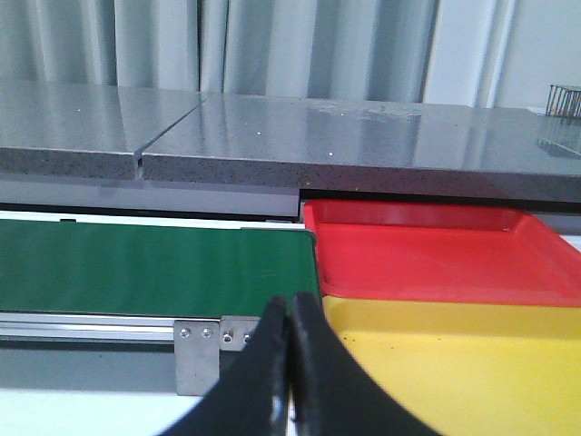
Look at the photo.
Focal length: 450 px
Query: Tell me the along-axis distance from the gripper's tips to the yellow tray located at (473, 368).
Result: Roughly 21.5 cm ahead of the tips.
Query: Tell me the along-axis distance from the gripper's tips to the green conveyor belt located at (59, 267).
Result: Roughly 23.7 cm ahead of the tips.
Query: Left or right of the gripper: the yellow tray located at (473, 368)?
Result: That's right.
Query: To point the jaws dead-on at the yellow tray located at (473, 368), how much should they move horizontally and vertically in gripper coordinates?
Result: The sideways and vertical offset from the gripper's axis to the yellow tray located at (473, 368) is 15.3 cm to the right and 19.2 cm down.
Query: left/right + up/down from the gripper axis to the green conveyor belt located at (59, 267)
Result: Go 19.6 cm to the left and 10.9 cm down.
